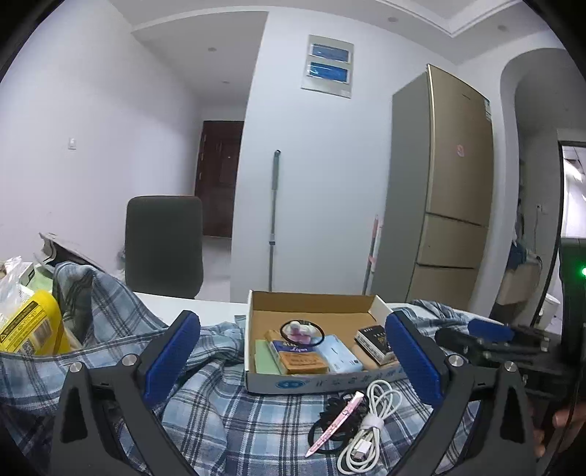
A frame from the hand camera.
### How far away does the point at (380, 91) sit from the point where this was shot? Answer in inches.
46.4 in

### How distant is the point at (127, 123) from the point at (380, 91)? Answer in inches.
86.1 in

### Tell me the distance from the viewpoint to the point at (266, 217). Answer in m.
1.340 m

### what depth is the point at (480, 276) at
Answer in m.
1.117 m

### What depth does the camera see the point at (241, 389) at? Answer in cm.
21.5 cm

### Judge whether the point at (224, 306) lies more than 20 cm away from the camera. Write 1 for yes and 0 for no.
1

